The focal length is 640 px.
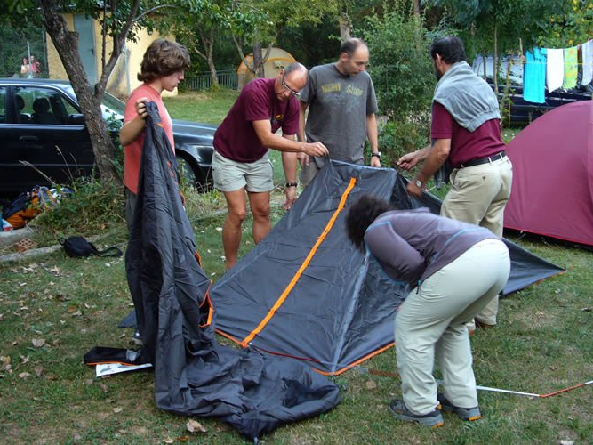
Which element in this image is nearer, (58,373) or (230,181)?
(58,373)

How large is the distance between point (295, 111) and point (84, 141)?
3860mm

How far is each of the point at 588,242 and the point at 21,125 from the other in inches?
259

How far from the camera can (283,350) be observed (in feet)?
12.9

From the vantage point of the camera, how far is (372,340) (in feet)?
13.2

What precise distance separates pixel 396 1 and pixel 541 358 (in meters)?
7.41

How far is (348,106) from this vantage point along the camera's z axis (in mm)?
5174

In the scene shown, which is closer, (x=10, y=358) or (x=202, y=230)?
(x=10, y=358)

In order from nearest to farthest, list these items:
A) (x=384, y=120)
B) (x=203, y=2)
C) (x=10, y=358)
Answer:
(x=10, y=358), (x=203, y=2), (x=384, y=120)

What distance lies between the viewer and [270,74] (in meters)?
26.7

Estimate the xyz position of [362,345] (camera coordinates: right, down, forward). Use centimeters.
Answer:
(41, 77, 397)

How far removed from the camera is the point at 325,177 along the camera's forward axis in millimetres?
4568

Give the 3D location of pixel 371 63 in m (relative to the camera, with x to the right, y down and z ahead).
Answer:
(1.06, -2.25, 9.04)

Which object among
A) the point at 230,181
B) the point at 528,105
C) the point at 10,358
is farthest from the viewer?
the point at 528,105

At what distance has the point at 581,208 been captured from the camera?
6.00 meters

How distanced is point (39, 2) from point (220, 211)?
9.26 feet

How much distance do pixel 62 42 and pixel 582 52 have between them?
8.56m

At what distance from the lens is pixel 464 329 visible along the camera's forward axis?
321 centimetres

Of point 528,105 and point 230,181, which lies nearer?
point 230,181

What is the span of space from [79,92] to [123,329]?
129 inches

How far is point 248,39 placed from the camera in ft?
24.1

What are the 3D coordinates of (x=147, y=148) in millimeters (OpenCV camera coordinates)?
(-822, -409, 3536)

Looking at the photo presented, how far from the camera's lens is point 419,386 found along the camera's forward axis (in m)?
3.13
